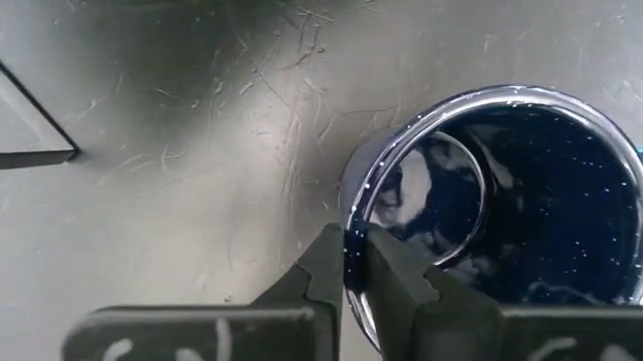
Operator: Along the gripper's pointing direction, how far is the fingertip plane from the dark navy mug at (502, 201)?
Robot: approx. 0.05 m
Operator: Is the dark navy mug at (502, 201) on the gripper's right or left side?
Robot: right
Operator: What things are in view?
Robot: a speckled navy mug, gripper fingers, a scratched metal surface, and a dark-edged corner at the left
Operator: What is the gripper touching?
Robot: the rim of a dark blue mug
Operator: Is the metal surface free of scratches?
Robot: No, the metal surface is visibly scratched.
